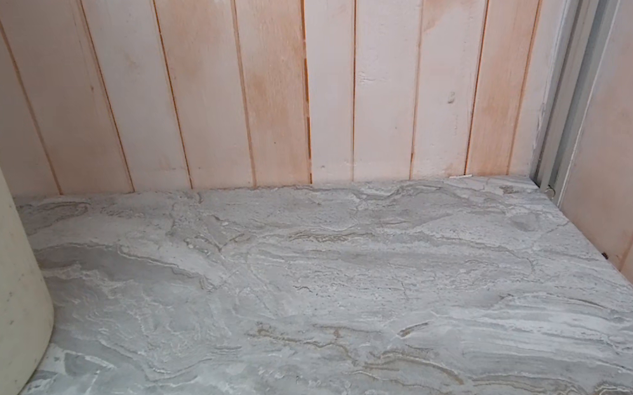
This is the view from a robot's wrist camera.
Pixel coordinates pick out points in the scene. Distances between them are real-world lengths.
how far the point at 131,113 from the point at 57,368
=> 279 millimetres
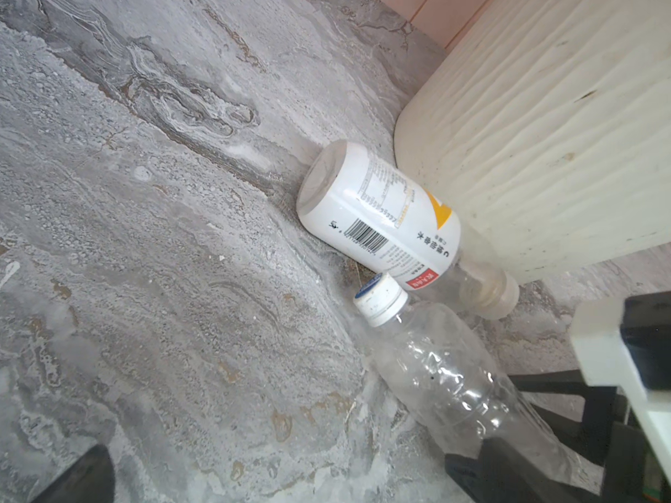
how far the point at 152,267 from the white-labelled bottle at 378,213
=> 140 millimetres
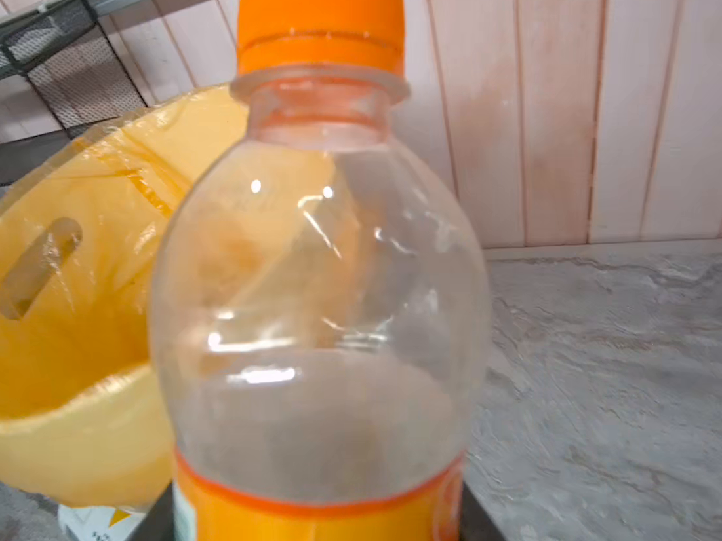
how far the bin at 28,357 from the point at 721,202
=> 636 millimetres
